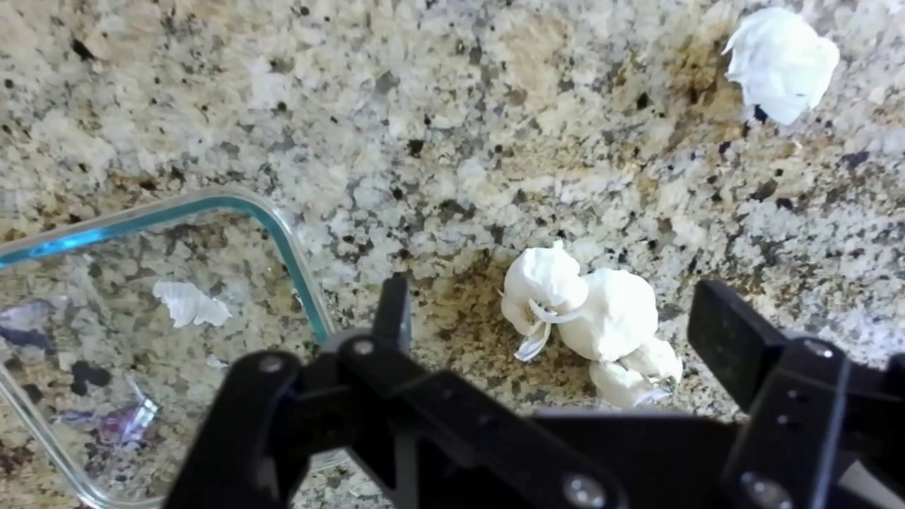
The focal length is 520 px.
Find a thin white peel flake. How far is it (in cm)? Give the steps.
Position in the image: (190, 305)
Opposite edges: (192, 283), (192, 322)
Apparent size = 322 - 283 = 39 px
True size: about 2.5 cm
Depth = focal length * true size / apparent size = 520 * 2.5 / 39 = 33.3 cm
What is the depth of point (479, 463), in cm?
7.8
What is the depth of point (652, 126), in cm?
29.3
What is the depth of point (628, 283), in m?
0.301
